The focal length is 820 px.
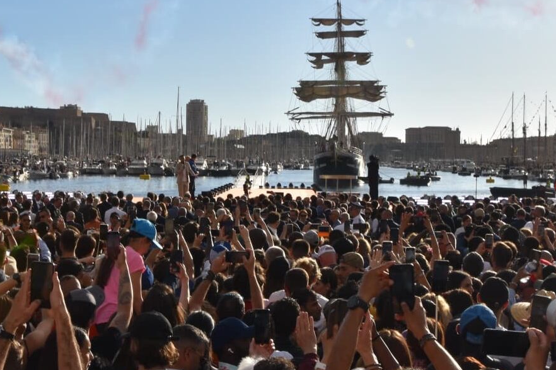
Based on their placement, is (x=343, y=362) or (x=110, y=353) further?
(x=110, y=353)

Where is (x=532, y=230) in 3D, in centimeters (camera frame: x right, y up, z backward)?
(460, -82, -1497)

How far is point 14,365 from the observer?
4626 mm

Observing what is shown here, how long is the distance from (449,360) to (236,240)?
7.11 m

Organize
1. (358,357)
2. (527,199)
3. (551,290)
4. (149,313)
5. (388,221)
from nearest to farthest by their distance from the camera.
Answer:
(149,313), (358,357), (551,290), (388,221), (527,199)

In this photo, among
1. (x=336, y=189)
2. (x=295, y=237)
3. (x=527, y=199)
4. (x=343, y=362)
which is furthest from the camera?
(x=336, y=189)

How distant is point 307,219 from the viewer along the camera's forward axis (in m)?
20.0

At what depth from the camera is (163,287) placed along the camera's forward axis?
6465 millimetres

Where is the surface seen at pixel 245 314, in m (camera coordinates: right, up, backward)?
(-0.25, -1.01, -6.46)

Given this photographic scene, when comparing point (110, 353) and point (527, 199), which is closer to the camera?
point (110, 353)

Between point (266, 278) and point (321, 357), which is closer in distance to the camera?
point (321, 357)

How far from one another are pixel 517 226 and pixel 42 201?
14.9 metres

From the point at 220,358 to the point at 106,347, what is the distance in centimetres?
101

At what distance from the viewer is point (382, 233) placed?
50.6 feet

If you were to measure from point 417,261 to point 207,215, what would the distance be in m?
7.98

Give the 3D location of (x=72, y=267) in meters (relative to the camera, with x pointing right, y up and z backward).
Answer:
(-1.85, -0.74, -7.45)

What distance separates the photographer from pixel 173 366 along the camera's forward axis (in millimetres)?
5253

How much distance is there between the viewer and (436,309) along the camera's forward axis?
6.99m

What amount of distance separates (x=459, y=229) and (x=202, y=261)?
6.98 meters

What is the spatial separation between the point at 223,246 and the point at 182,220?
5.50 m

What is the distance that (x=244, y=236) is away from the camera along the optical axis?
8105mm

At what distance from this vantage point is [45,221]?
15963mm

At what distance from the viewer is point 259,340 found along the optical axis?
211 inches
